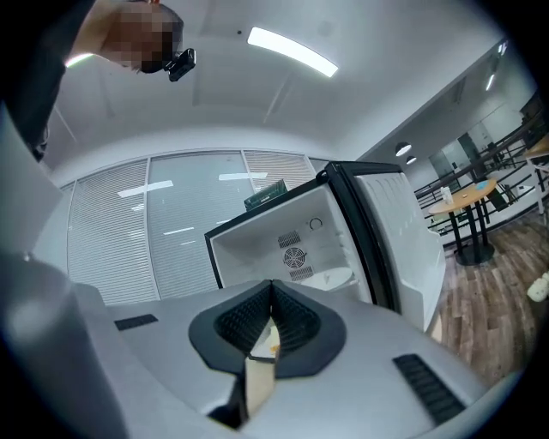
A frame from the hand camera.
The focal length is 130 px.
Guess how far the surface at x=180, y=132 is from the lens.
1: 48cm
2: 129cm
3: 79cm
2
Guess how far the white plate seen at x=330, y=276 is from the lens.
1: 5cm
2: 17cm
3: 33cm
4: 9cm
3
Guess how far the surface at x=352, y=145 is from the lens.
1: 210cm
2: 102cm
1
